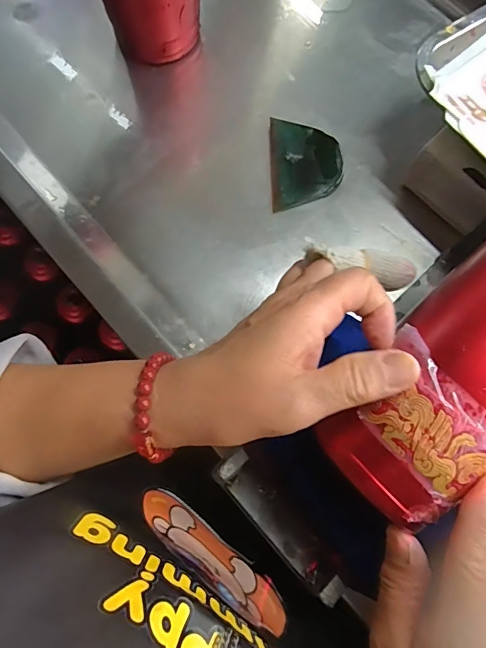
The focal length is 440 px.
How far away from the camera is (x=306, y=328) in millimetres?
201

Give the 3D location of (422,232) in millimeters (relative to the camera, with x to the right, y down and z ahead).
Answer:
(144, -74, 355)

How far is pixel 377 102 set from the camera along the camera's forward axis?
0.385m

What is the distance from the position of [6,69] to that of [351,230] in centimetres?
42.6

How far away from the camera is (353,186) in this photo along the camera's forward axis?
366 mm

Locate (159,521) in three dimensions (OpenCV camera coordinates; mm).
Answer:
(-54, 129, 287)

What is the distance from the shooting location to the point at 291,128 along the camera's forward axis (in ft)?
1.226

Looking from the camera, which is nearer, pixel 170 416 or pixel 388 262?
pixel 170 416

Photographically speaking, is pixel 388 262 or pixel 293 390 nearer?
pixel 293 390

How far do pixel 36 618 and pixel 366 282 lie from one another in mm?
198

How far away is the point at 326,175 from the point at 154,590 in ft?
1.018

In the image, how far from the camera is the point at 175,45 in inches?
15.03

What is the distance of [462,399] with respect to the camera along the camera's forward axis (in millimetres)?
197

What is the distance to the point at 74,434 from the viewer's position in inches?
8.88

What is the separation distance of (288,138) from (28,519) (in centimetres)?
32.8

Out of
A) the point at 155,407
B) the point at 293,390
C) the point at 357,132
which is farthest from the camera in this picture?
the point at 357,132

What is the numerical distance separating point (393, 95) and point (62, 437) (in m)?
0.381

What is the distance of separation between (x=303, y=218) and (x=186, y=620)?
0.284 metres

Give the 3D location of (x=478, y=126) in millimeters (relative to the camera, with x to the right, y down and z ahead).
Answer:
(158, -133, 296)

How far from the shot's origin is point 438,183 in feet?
1.101

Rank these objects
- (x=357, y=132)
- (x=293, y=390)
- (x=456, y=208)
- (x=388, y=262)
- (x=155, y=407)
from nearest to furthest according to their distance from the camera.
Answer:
1. (x=293, y=390)
2. (x=155, y=407)
3. (x=388, y=262)
4. (x=456, y=208)
5. (x=357, y=132)

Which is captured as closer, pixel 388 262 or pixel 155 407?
pixel 155 407

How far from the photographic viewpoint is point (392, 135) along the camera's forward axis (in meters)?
0.377
